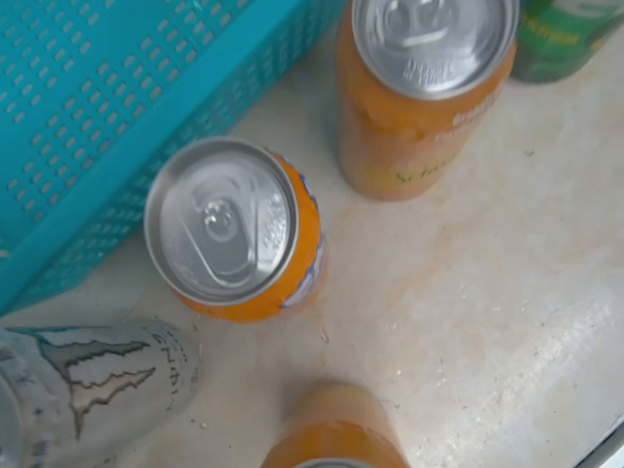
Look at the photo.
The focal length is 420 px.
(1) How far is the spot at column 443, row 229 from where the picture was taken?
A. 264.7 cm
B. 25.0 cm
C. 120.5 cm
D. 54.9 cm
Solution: B. 25.0 cm
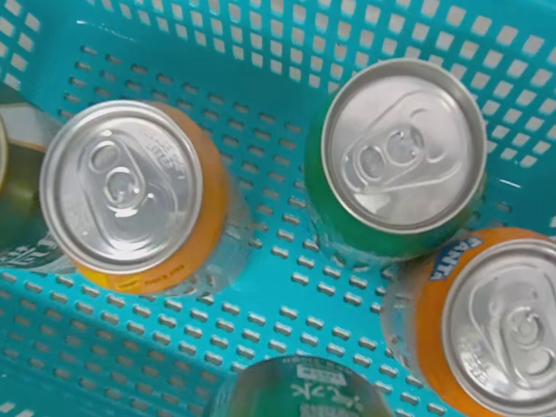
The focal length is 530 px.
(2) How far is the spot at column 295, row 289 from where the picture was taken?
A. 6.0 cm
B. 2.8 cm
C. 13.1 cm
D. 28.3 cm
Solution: D. 28.3 cm
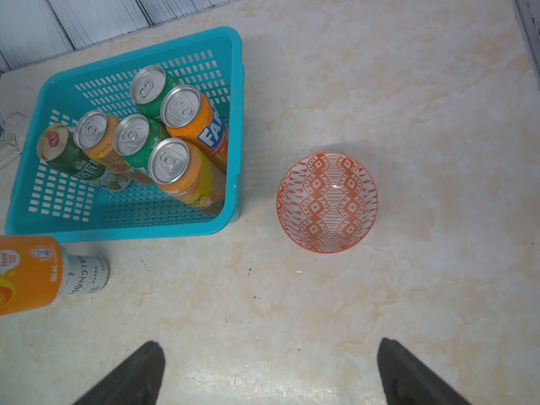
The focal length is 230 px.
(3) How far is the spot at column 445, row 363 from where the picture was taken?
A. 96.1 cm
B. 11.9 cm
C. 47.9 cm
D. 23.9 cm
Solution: D. 23.9 cm
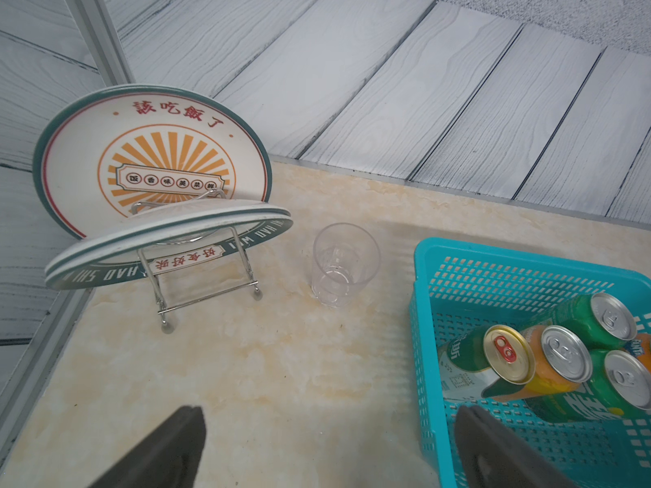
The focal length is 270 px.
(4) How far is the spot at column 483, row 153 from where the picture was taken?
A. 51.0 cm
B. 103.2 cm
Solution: A. 51.0 cm
